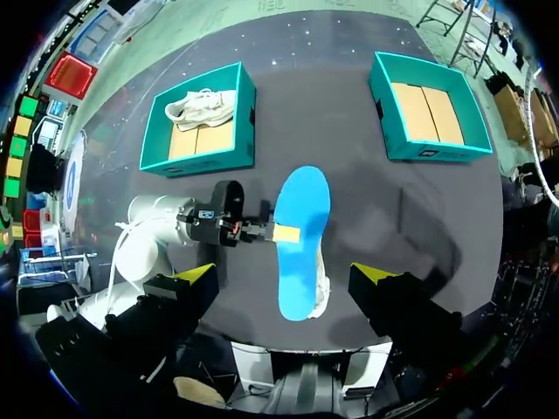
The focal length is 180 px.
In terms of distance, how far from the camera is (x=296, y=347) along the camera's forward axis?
471 mm

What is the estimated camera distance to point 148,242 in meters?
0.271

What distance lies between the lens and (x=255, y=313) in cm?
50.6

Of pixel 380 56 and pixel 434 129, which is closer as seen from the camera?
pixel 380 56

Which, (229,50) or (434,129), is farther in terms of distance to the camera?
(229,50)

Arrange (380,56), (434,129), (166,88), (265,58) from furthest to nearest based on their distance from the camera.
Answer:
1. (166,88)
2. (265,58)
3. (434,129)
4. (380,56)

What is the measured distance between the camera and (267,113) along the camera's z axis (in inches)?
21.52

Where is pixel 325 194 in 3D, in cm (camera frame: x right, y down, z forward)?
(6.7, -1.1, 29.4)

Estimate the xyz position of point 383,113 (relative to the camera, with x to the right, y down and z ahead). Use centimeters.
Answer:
(28.6, -24.8, 43.1)

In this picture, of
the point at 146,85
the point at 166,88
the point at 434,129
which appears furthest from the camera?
the point at 146,85

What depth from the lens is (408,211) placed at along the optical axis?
1.466ft

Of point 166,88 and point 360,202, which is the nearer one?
point 360,202

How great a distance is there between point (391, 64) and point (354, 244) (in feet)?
1.859

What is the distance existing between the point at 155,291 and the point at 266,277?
485 millimetres

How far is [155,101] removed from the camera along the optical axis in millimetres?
493

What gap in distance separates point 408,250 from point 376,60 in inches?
22.03

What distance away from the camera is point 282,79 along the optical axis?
54.7 cm

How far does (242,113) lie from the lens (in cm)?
44.9

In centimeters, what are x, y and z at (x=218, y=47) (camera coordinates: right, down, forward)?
(-31.7, -75.2, 63.4)

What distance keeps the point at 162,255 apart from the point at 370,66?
0.828 metres

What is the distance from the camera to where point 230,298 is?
52.6 centimetres

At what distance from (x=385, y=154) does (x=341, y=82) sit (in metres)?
0.284

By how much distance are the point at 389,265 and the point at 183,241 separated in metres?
0.518
